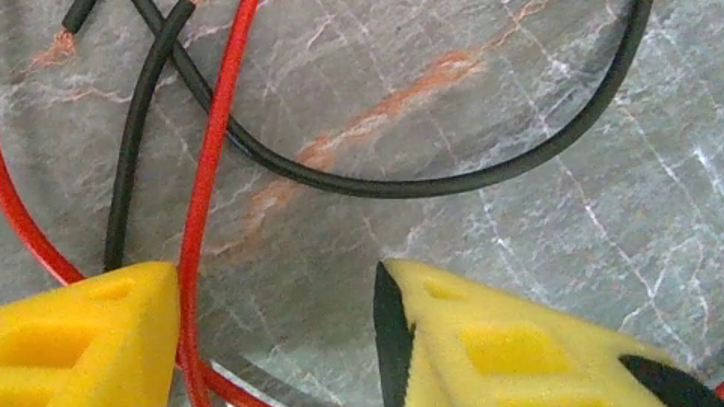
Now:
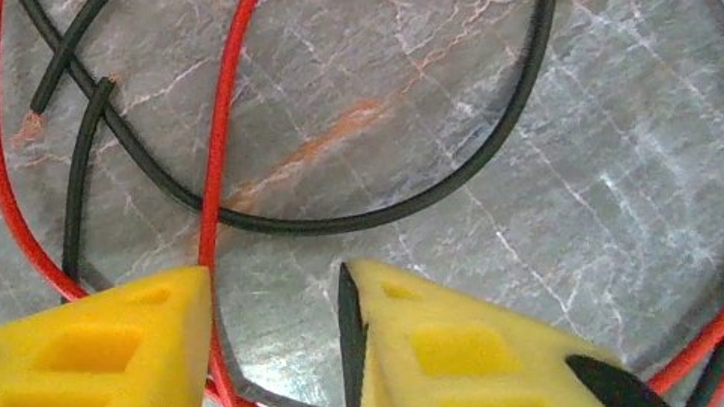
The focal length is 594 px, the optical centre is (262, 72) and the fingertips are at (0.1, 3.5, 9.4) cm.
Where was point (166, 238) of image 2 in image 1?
[225, 196]
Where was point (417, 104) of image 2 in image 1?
[511, 59]
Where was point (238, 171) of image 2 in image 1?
[313, 121]
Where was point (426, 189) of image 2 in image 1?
[517, 155]
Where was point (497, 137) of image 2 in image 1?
[602, 99]
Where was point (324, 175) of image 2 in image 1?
[408, 132]
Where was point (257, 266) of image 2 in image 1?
[327, 232]
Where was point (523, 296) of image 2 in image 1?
[609, 278]
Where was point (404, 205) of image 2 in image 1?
[491, 171]
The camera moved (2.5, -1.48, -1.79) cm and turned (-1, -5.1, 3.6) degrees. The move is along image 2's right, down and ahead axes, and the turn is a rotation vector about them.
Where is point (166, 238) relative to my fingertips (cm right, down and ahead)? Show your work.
Same point in image 1: (225, 196)
Lens distortion: small
Corrected for the turn = (225, 196) rotated by (1, 5.1, -3.6) degrees = (285, 186)
Parallax in x = 285 − 166 = 119 px
Pixels from centre = 285 − 262 = 23 px
Depth = (focal length × move right − pixels from centre × move ahead) ÷ parallax = (594 × 2.5 − 23 × (-1.79)) ÷ 119 = (1485 − (-41.17)) ÷ 119 = 1526.17 ÷ 119 = 12.8 cm
Right of the camera = (x − centre x) × depth ÷ focal length = (166 − 262) × 12.8 ÷ 594 = -2.1 cm
Down from the camera = (y − centre y) × depth ÷ focal length = (238 − 72) × 12.8 ÷ 594 = 3.6 cm
Offset = (right, down, depth) − fingertips = (-2.1, 3.6, 12.8) − (0.1, 3.5, 9.4) = (-2.2, 0.1, 3.4) cm
Between the fingers? no
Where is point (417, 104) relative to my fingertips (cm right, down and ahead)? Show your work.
Same point in image 1: (511, 59)
Lens distortion: small
Corrected for the turn = (511, 59) rotated by (1, 5.1, -3.6) degrees = (574, 30)
Parallax in x = 574 − 417 = 157 px
Pixels from centre = 574 − 262 = 312 px
Depth = (focal length × move right − pixels from centre × move ahead) ÷ parallax = (594 × 2.5 − 312 × (-1.79)) ÷ 157 = (1485 − (-558.48)) ÷ 157 = 2043.48 ÷ 157 = 13.0 cm
Right of the camera = (x − centre x) × depth ÷ focal length = (417 − 262) × 13.0 ÷ 594 = 3.4 cm
Down from the camera = (y − centre y) × depth ÷ focal length = (104 − 72) × 13.0 ÷ 594 = 0.7 cm
Offset = (right, down, depth) − fingertips = (3.4, 0.7, 13.0) − (0.1, 3.5, 9.4) = (3.3, -2.8, 3.6) cm
Between the fingers? no
